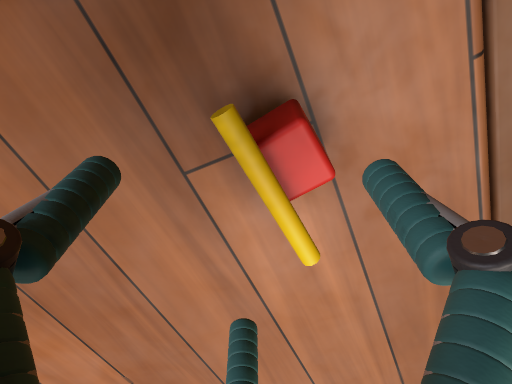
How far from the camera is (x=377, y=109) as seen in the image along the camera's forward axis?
185 millimetres

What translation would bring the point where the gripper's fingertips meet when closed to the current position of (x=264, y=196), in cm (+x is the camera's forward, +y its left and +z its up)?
(2.7, -1.0, 1.5)

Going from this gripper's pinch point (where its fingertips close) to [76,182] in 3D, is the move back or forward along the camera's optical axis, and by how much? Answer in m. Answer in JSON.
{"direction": "back", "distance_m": 0.037}

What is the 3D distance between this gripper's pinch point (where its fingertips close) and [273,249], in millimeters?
117

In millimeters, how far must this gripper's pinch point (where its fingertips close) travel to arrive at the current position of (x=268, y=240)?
111

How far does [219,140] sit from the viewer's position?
19.5cm

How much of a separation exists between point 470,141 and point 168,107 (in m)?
0.188

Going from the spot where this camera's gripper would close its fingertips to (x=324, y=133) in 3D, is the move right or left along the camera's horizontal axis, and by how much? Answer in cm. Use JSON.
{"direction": "right", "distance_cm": 4.8}

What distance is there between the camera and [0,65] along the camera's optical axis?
17.1 centimetres

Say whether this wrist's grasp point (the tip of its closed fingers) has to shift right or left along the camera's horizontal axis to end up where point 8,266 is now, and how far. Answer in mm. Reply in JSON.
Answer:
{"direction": "left", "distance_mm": 47}

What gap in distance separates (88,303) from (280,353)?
0.186 metres

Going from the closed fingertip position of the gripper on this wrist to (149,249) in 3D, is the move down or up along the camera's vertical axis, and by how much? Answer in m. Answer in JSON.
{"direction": "down", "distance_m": 0.027}

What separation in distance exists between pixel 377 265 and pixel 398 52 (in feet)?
0.521

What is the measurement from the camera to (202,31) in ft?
0.535

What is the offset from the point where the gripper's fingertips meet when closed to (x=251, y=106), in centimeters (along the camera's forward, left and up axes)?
(5.5, -0.3, 6.8)

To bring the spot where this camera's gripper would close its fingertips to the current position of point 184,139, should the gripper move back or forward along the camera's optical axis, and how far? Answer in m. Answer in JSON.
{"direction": "forward", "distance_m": 0.065}

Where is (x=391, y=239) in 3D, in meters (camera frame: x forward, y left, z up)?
(0.237, -0.103, -0.036)

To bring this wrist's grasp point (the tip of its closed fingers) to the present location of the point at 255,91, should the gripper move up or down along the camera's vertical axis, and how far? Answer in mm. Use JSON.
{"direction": "up", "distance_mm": 75}

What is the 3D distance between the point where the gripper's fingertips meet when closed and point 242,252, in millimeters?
118

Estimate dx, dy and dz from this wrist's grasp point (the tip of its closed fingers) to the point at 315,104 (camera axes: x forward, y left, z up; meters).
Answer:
(0.055, -0.040, 0.069)
